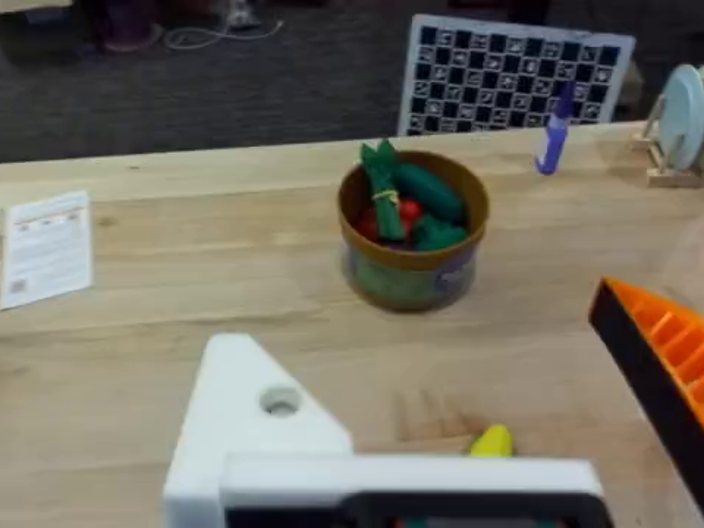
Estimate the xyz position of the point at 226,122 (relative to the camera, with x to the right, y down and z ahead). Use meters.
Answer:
(-0.570, -0.644, 2.434)

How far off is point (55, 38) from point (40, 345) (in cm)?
297.4

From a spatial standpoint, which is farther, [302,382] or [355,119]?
[355,119]

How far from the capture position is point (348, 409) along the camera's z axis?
0.458m

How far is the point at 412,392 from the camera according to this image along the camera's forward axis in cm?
46.7

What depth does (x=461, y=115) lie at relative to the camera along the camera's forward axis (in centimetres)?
174.1

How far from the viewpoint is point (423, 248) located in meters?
0.505

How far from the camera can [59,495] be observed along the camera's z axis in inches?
16.69

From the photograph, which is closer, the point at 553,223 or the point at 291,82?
the point at 553,223

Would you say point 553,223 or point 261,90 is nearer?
point 553,223

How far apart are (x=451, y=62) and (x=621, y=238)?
4.092ft

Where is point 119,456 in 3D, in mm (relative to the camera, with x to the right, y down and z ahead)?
(-194, 161, 444)

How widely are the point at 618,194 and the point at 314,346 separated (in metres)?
0.399

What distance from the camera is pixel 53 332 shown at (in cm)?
53.5

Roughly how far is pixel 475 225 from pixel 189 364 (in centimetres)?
29.9

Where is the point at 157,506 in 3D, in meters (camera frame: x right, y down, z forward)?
(-0.151, 0.188, 0.412)

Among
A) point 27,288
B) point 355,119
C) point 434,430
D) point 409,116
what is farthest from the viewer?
point 355,119

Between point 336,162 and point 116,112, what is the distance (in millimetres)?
2218

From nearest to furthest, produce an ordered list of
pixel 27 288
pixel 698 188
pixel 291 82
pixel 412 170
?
pixel 412 170, pixel 27 288, pixel 698 188, pixel 291 82

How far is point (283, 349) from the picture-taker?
50.4 centimetres

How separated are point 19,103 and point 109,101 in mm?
452

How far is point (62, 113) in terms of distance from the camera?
2.544 m

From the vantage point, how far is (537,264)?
0.558 meters
